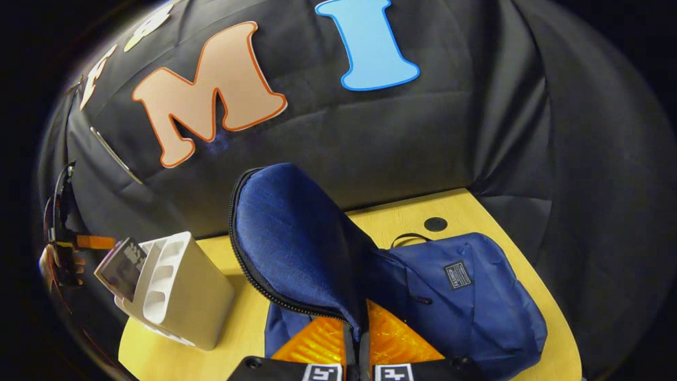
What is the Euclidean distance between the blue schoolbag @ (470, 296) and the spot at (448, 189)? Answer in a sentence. The spot at (448, 189) lies at a distance from the blue schoolbag @ (470, 296) of about 361 mm.
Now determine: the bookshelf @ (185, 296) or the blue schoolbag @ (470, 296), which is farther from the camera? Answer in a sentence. Between the bookshelf @ (185, 296) and the blue schoolbag @ (470, 296), the more distant from the lens is the bookshelf.
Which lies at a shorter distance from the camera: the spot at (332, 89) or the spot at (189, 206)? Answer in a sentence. Looking at the spot at (332, 89) and the spot at (189, 206), what sits nearer the lens is the spot at (332, 89).
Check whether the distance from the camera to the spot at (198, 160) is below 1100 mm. Yes
